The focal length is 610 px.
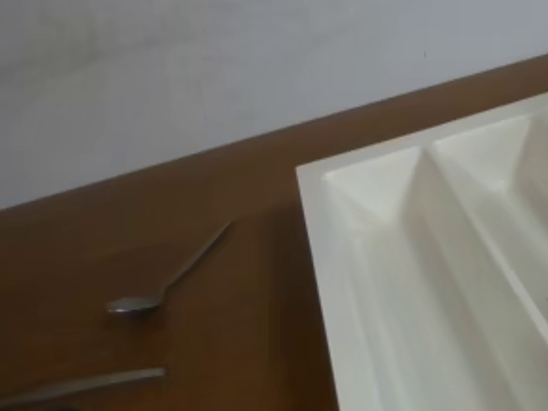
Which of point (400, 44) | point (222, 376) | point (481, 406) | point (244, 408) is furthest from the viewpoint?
point (400, 44)

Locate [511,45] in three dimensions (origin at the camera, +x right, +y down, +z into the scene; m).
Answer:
(0.241, -0.163, 0.591)

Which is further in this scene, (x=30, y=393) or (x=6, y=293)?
(x=6, y=293)

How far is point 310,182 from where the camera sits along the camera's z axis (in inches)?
16.22

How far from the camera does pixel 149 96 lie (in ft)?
2.011

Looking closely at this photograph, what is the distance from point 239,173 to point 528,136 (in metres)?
0.267

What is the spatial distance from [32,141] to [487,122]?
43.6cm

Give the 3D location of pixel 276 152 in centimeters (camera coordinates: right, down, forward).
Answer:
(0.5, -4.9, 58.7)

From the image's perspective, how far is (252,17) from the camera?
577 mm

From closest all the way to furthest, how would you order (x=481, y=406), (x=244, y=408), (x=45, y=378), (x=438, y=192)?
(x=481, y=406)
(x=244, y=408)
(x=438, y=192)
(x=45, y=378)

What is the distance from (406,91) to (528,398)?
0.409 m

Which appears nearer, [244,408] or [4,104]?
[244,408]

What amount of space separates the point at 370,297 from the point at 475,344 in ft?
0.249

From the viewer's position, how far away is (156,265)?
483mm

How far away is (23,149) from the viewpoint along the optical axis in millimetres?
638

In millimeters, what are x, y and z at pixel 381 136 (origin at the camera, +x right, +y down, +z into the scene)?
(100, -64, 552)

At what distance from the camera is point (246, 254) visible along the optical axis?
458 millimetres

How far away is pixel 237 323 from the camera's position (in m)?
0.395

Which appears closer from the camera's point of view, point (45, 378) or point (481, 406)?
point (481, 406)

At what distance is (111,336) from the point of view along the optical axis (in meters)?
0.425

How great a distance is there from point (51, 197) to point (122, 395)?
33.2 centimetres

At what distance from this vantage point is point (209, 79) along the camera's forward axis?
1.984ft

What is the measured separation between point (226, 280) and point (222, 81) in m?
0.241
